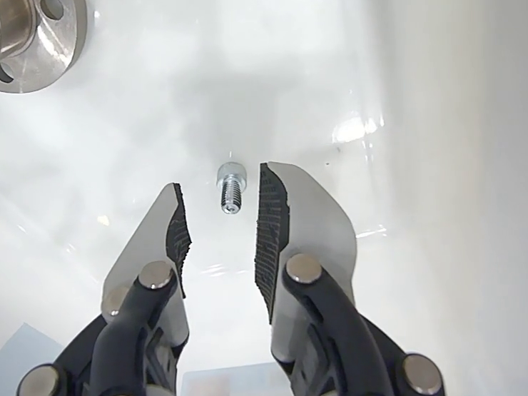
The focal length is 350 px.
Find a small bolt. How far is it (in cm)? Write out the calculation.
Pixel: (231, 174)
Endpoints: (231, 162), (231, 214)
Apparent size = 214 - 162 = 52 px
True size ~ 2.1 cm
Depth = focal length * true size / apparent size = 350 * 2.1 / 52 = 14.1 cm
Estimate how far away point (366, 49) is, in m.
0.11
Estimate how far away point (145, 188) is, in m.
0.15
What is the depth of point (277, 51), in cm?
11.2
